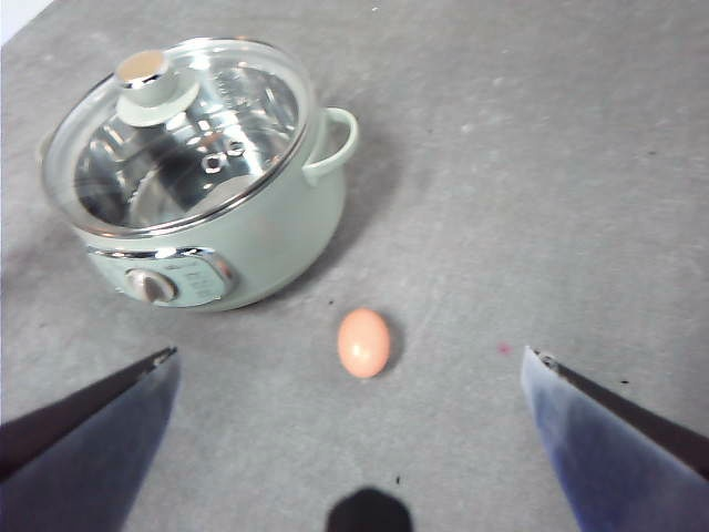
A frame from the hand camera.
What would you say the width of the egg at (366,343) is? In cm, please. 4.4 cm
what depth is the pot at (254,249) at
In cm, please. 40.4 cm
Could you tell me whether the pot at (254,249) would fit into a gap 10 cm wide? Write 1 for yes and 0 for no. 0
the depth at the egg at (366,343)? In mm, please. 398 mm
